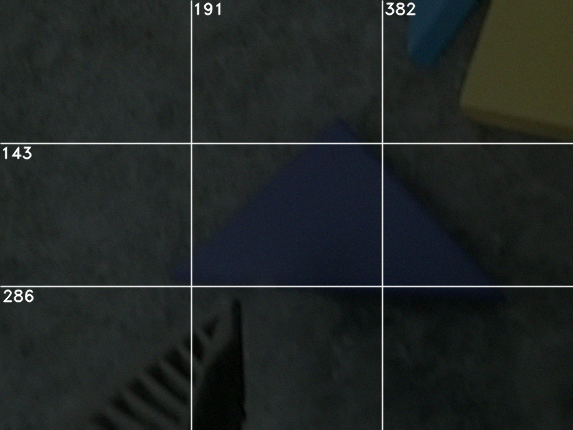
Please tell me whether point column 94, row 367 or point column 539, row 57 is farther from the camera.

point column 94, row 367

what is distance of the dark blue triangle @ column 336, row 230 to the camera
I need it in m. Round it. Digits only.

0.15

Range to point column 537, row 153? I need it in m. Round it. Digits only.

0.15

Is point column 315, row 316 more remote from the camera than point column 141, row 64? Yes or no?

no

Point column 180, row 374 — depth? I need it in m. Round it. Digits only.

0.11

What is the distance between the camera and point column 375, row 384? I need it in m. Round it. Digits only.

0.15

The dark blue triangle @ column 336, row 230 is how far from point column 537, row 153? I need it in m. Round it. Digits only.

0.04

